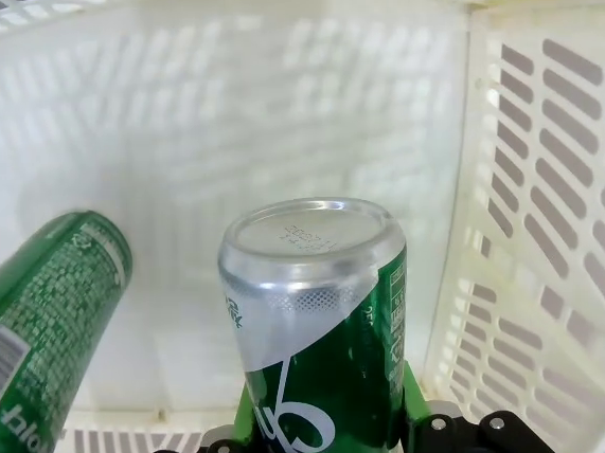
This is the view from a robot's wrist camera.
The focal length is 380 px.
Quick one: depth of point (215, 11)?
=> approx. 5.6 inches
Of the green drink can seen at (319, 296) and point (597, 350), which lies nearer to the camera?
=> the green drink can seen at (319, 296)
Can you tell how far point (189, 103) is from the camera?
=> approx. 6.1 inches
So how far away from us is point (462, 214) in this picture?
=> approx. 7.7 inches
